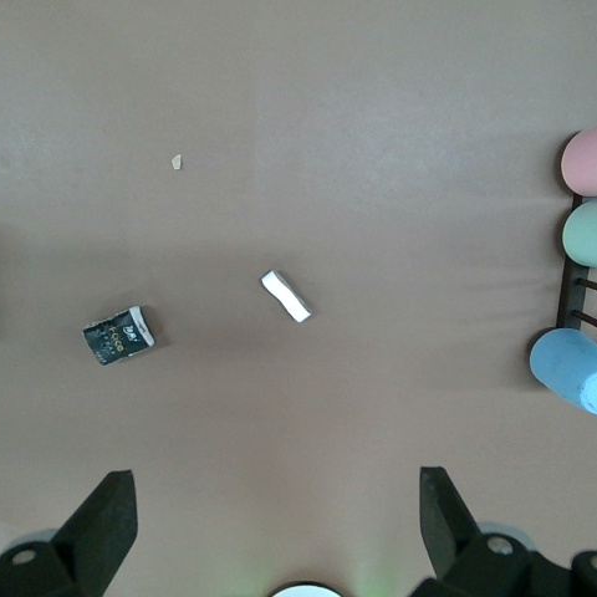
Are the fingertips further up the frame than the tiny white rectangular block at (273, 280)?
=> no
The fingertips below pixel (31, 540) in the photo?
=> no
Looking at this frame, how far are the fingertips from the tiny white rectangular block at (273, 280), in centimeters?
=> 43.0
